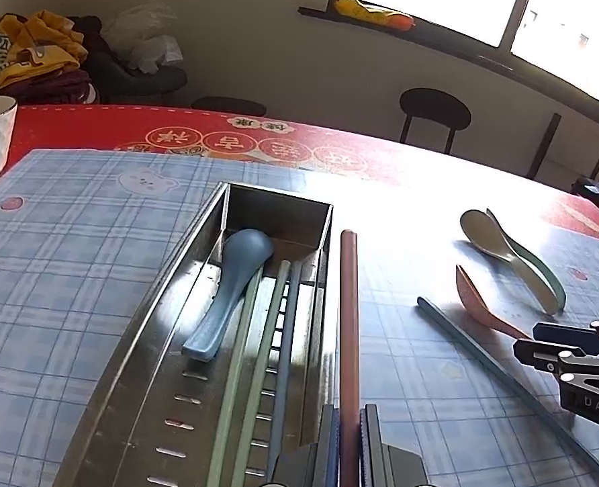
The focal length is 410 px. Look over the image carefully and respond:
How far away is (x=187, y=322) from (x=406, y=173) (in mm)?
404

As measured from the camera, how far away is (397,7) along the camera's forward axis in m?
1.287

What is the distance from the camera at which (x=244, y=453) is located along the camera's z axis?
171 mm

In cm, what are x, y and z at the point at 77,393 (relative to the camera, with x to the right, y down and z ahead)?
(-11.6, 7.1, 18.0)

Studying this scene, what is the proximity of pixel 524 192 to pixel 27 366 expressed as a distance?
0.722 m

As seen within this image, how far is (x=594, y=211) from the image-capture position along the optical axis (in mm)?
696

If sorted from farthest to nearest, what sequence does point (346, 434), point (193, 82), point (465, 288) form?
point (193, 82) > point (465, 288) > point (346, 434)

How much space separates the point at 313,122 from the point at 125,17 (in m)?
0.703

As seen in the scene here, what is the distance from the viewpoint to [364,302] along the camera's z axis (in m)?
0.287

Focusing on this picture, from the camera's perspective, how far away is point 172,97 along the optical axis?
4.009 feet

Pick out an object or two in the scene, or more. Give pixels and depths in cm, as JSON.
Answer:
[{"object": "metal utensil tray", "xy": [135, 346], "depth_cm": 16.8}, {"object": "red tablecloth", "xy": [95, 130], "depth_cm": 49.6}, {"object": "pink chopstick", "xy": [348, 332], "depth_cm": 12.8}]

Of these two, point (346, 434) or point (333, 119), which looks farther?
point (333, 119)

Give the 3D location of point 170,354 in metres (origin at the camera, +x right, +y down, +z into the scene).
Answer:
(-0.072, 0.059, 0.215)

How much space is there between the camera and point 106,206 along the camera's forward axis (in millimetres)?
338

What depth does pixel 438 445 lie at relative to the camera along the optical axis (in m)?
0.192

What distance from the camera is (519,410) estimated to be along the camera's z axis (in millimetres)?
221

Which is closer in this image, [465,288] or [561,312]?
[465,288]

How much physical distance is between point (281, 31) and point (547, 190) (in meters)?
0.921
